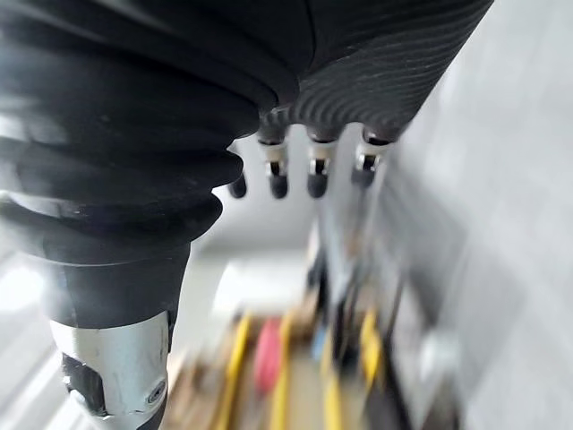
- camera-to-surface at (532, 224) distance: 86 cm.
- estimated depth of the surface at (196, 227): 7 cm.
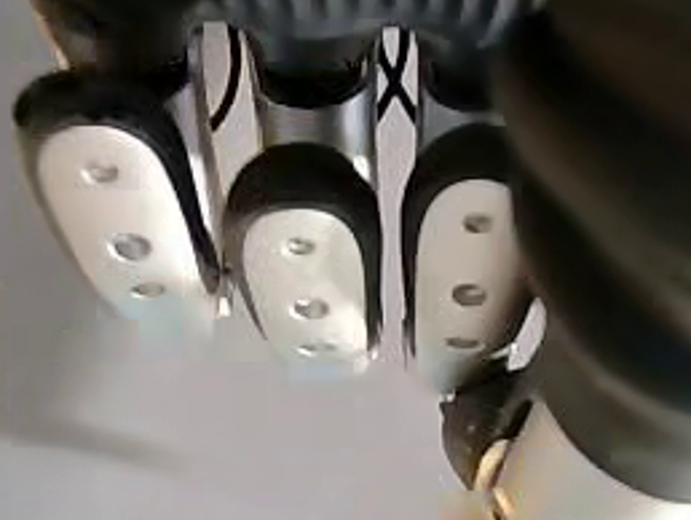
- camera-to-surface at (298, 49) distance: 11 cm.
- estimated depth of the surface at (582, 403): 7 cm.
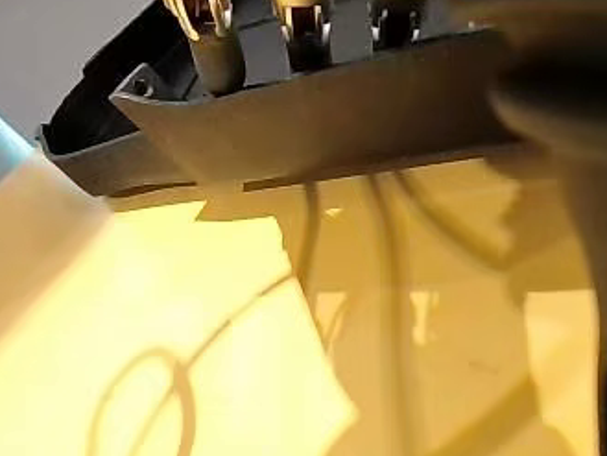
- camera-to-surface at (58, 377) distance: 19 cm.
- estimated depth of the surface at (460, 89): 12 cm.
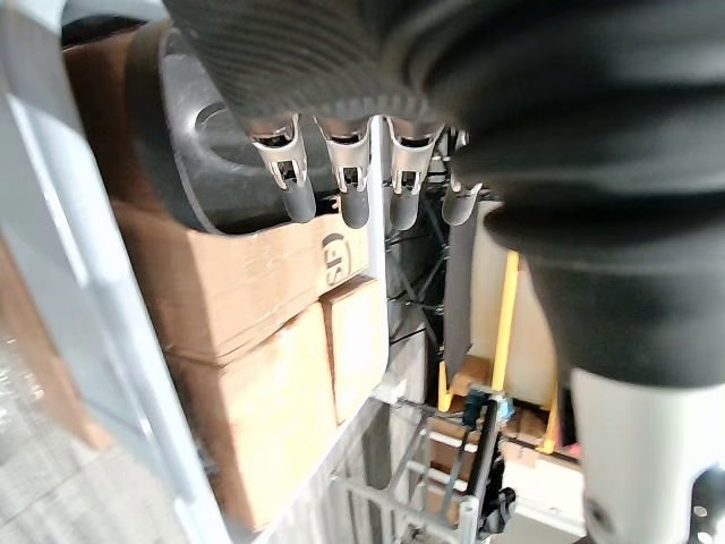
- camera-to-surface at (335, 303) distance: 44 cm.
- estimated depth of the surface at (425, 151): 13 cm.
